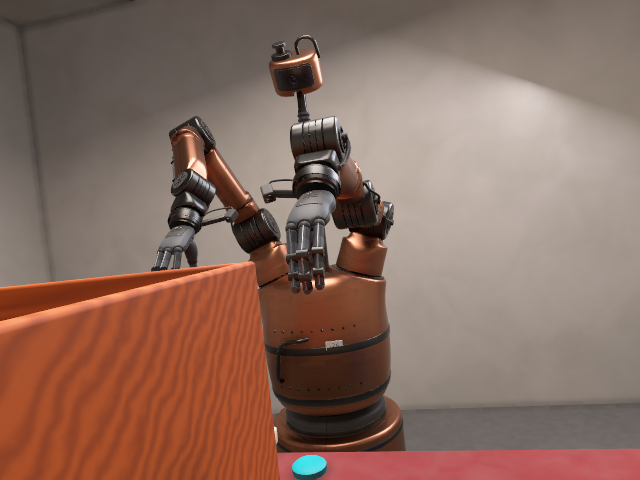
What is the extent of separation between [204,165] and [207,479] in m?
0.80

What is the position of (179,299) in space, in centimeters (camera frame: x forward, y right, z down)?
(22.5, -7.4, 3.1)

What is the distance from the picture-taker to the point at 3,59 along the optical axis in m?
2.65

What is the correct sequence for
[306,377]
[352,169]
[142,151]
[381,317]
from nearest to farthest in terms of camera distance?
[352,169], [306,377], [381,317], [142,151]

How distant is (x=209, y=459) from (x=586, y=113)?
2.52 meters

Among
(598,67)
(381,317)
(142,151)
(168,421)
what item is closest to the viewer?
(168,421)

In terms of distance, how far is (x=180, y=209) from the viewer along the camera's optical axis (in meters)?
0.83

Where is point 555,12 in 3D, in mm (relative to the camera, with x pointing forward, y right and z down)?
(2182, 1205, -1164)

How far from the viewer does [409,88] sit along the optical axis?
233.5 cm

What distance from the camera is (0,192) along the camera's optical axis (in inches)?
99.68

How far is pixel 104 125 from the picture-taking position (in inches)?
106.32

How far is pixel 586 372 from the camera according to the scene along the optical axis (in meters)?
2.22

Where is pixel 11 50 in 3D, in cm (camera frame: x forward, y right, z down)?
(271.3, -196.3, -120.6)

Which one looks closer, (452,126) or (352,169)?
(352,169)

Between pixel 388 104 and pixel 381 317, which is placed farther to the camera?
pixel 388 104

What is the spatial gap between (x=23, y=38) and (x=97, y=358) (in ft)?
11.46

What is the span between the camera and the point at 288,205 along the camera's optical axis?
2491 mm

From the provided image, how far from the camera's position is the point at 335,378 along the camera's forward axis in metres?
1.10

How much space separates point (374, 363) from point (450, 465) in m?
0.63

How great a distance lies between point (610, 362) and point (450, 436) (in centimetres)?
93.3

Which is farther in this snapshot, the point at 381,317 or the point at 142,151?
the point at 142,151

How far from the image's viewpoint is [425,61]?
2313 millimetres

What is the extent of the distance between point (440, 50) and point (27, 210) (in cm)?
266.8
